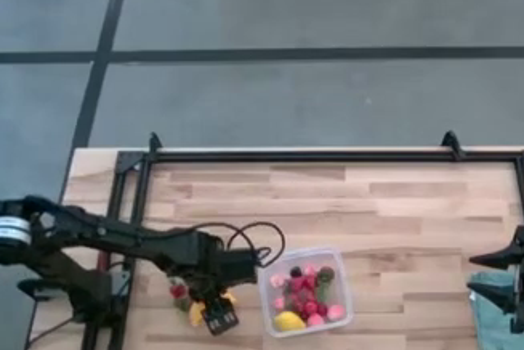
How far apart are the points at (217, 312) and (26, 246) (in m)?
0.355
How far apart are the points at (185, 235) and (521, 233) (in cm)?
56.5
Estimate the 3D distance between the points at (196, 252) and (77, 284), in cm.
21.9
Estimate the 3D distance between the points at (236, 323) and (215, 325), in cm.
3.8
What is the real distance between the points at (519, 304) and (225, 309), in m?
0.515
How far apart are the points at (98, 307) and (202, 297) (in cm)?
18.2
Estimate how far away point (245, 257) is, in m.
0.863
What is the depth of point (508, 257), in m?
0.873
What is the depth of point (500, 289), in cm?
83.7
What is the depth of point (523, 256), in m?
0.865
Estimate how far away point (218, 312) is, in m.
0.950
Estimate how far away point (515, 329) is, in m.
0.816
